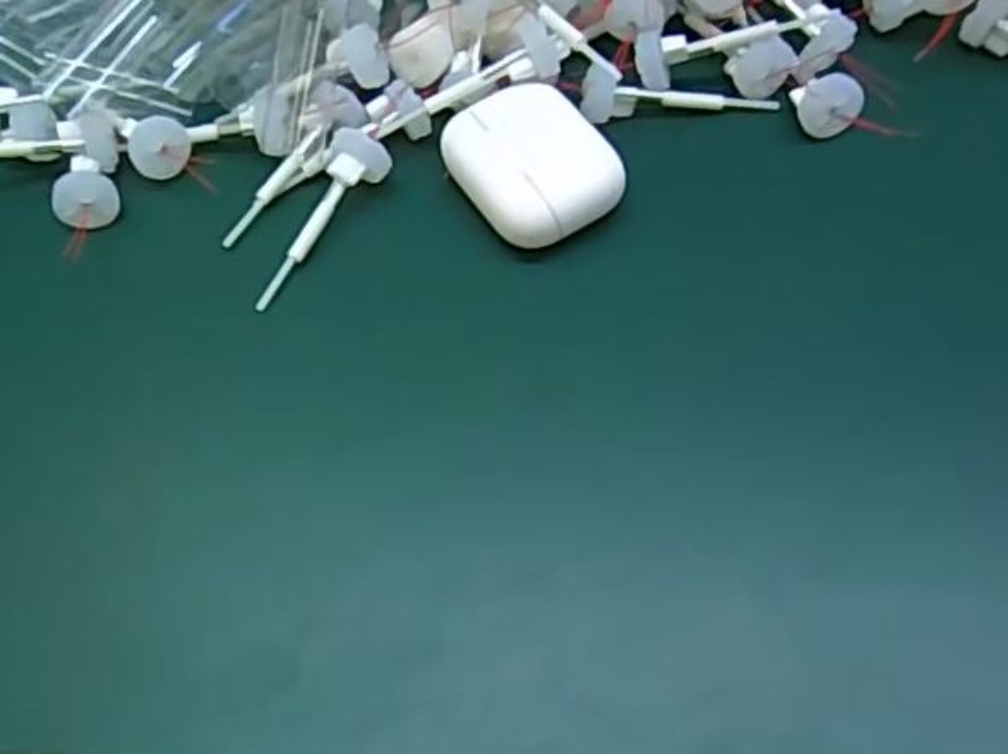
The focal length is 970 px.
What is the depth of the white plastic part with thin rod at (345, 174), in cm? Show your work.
Edges: (347, 128), (261, 312)
True size ≈ 6.7 cm
Apparent size = √((347 - 261)² + (312 - 128)²) = 203 px
Distance = focal length × true size / apparent size = 970 × 6.7 / 203 = 32.0 cm
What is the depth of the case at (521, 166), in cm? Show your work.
Edges: (479, 100), (583, 228)
True size ≈ 5.4 cm
Apparent size = √((583 - 479)² + (228 - 100)²) = 165 px
Distance = focal length × true size / apparent size = 970 × 5.4 / 165 = 31.7 cm
